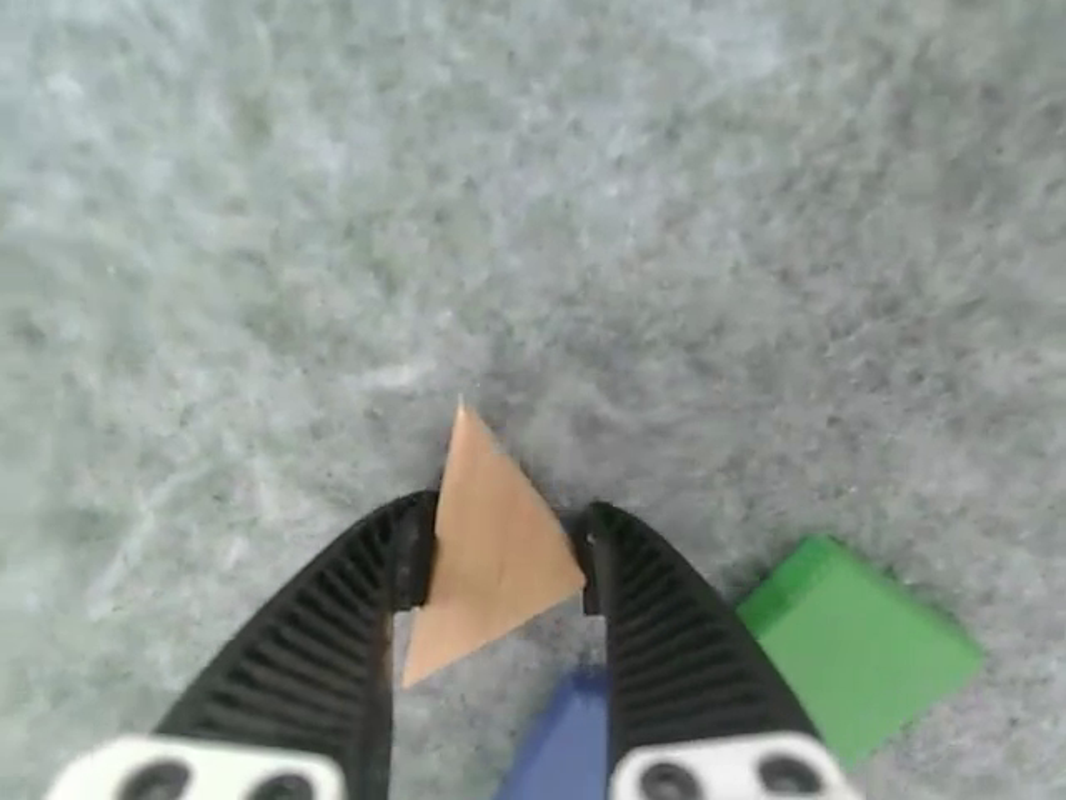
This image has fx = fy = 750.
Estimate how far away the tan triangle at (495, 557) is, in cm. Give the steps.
True span ≈ 2.3 cm
Edge pixels: (436, 545), (583, 575)
Span in the image = √((583 − 436)² + (575 − 545)²) = 150 px
Distance from the camera = focal length × true span / span in the image = 750 × 2.3 / 150 = 11.5 cm
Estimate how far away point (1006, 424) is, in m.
0.12
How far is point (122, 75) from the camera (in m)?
0.10
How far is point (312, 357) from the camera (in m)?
0.11
